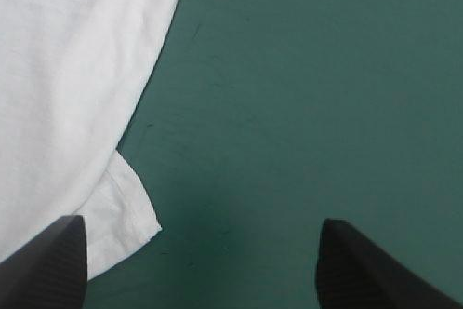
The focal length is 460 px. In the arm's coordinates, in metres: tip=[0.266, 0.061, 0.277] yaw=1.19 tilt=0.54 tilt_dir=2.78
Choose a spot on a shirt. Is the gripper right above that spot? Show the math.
Shirt: pixel (13, 67)
Going straight down, the gripper lands at: (200, 227)
Gap right in the picture ~ -0.134 m
Gap up in the picture ~ 0.108 m
Picture right, in the arm's axes = (cos(yaw), sin(yaw)) = (cos(1.19), sin(1.19)) = (0.372, 0.928)
Picture up, in the arm's axes = (-sin(yaw), cos(yaw)) = (-0.928, 0.372)
Move = gap right * picture right + gap up * picture up = -0.134 * (0.372, 0.928) + 0.108 * (-0.928, 0.372) = (-0.150, -0.084) m
New position = tip + move = (0.266, 0.061) + (-0.150, -0.084) = (0.116, -0.023) m
Length of the move = sqrt((-0.150)**2 + (-0.084)**2) = 0.172 m
Lined up (within 0.02 m)? 0.172 >= 0.02, so no
